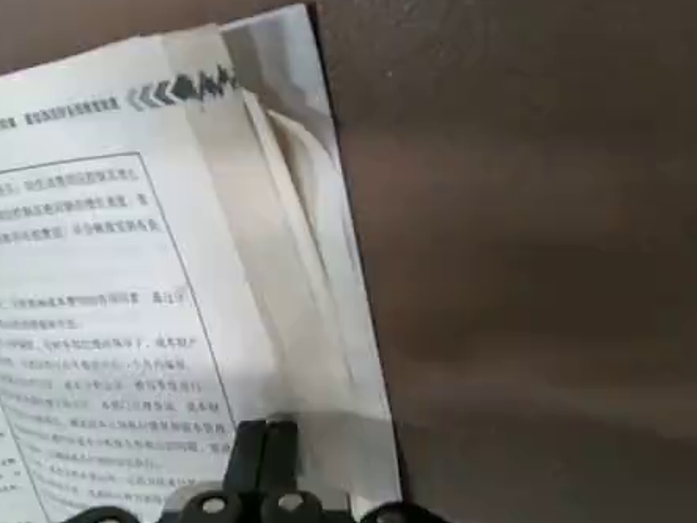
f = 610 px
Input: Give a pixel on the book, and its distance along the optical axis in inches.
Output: (84, 281), 6.4 inches
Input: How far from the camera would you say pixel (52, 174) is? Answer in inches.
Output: 6.0 inches.
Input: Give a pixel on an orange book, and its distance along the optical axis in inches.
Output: I'd need a view that shows the orange book, and this one doesn't.
